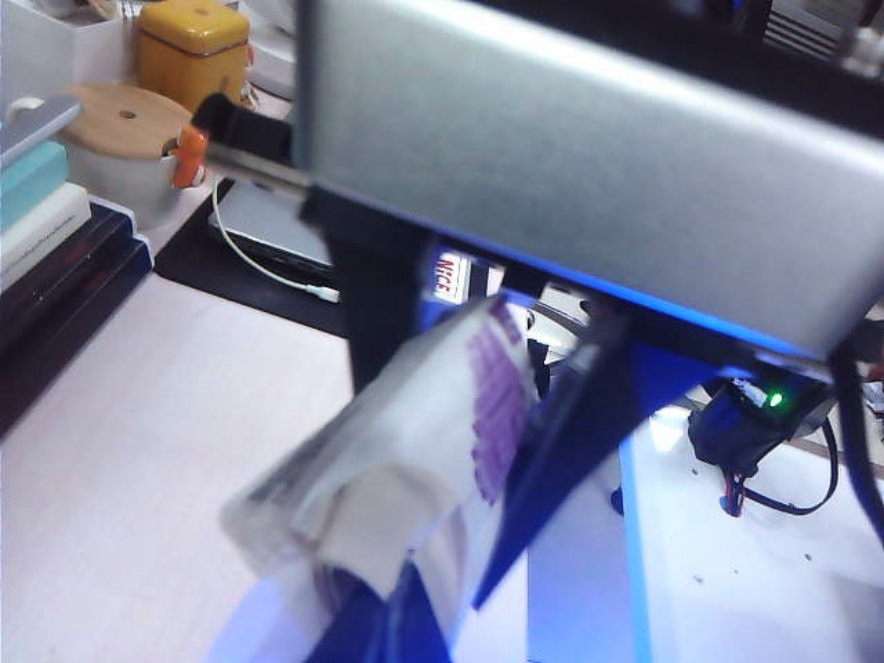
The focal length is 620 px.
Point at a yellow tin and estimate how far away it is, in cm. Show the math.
Location: (191, 40)
Edges: (137, 55), (247, 55)
Apparent size = 247 - 137 = 110 px
Real size ~ 9.2 cm
Depth = focal length * real size / apparent size = 620 * 9.2 / 110 = 51.9 cm
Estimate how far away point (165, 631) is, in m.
0.310
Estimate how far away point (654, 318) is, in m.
0.125
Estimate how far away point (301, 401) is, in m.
0.443
